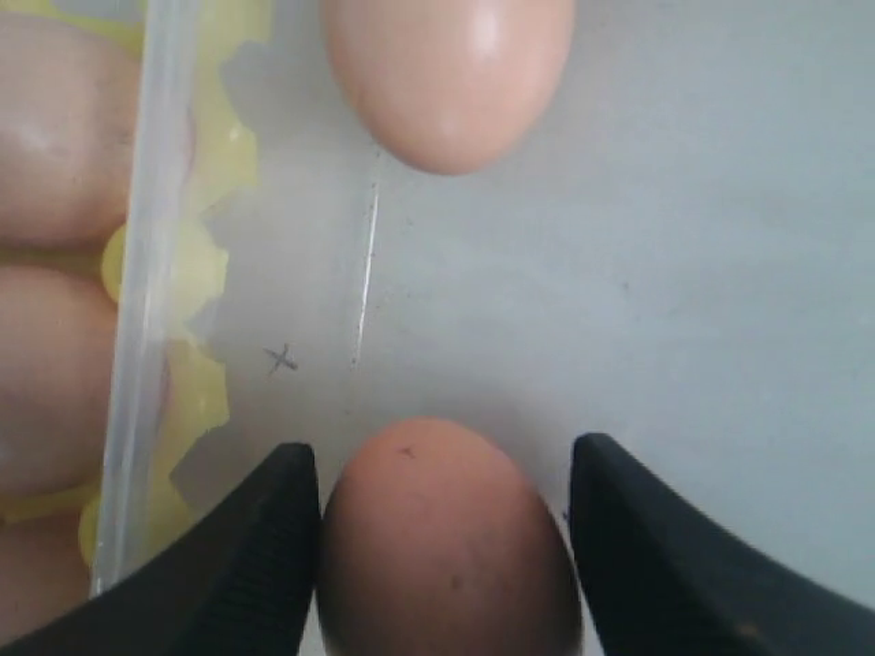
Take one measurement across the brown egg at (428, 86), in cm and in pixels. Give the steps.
Real span: about 3.4 cm
Edge pixels: (342, 86), (557, 86)
Apparent span = 557 - 342 = 215 px
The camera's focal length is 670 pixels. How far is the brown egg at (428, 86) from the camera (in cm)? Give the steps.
Depth = focal length * real span / apparent span = 670 * 3.4 / 215 = 10.6 cm
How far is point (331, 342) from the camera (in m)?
0.156
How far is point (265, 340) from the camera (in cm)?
16.3
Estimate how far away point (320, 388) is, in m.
0.157
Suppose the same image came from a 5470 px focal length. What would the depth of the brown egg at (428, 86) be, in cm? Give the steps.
Depth = focal length * real span / apparent span = 5470 * 3.4 / 215 = 86.5 cm
